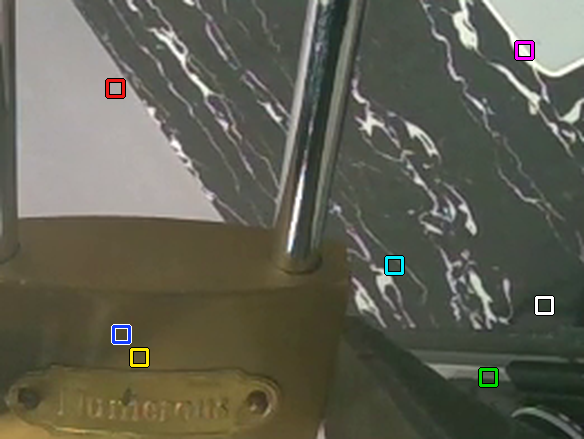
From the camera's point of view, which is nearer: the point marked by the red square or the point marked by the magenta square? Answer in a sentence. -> Checking the point marked by the red square against the point marked by the magenta square, the one with less depth is the point marked by the magenta square.
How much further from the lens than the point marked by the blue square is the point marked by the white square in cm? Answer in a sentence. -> Behind the point marked by the blue square, at a greater camera distance, sits the point marked by the white square, by 45.3 cm.
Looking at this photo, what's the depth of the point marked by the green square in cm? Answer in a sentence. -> The distance from the camera to the point marked by the green square is 67.3 cm.
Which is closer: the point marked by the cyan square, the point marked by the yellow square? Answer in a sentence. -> Between the point marked by the yellow square and the point marked by the cyan square, the nearer to the camera turns out to be the point marked by the yellow square.
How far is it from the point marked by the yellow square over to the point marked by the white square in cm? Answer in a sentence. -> The distance separating the point marked by the yellow square and the point marked by the white square is roughly 48.0 cm.
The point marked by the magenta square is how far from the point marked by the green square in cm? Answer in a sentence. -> Taking depth into account, the point marked by the green square and the point marked by the magenta square are 29.4 cm apart.
